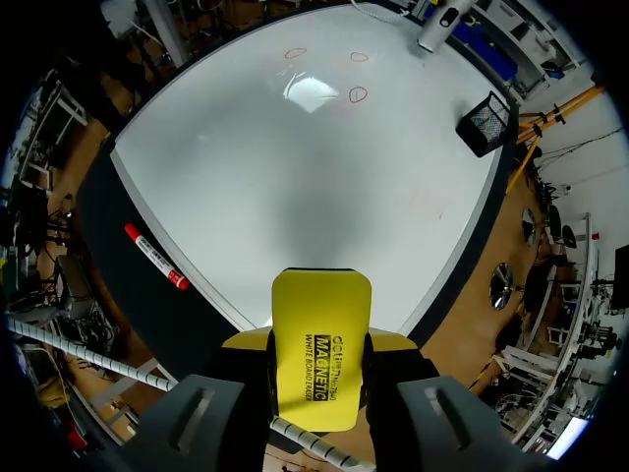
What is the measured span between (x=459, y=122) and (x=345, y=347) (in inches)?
16.65

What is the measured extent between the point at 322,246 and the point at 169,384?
1.066 feet

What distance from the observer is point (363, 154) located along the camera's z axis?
0.250 metres

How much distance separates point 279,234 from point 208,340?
16.4 cm

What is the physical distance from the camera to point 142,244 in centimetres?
20.6

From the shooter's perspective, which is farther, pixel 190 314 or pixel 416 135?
pixel 416 135

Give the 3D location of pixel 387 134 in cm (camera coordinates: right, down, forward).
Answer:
(9.7, -15.2, 25.8)

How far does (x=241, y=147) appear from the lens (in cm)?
23.5

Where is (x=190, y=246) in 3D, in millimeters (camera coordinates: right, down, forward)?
(-158, 7, 218)

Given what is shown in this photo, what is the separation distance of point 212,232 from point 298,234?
4.05 inches

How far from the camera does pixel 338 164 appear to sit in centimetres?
24.5

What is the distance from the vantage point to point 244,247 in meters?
0.225

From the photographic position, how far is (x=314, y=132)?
24.7 centimetres

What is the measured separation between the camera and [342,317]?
0.281 feet

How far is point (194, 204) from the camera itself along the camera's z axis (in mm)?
223

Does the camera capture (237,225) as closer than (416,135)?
Yes

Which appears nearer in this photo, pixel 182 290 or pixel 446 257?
pixel 182 290

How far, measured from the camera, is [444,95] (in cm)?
28.5

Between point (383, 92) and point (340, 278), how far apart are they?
329 millimetres

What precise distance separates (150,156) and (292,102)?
0.233m

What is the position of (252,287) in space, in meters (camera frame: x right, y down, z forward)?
(-0.076, 0.053, 0.222)
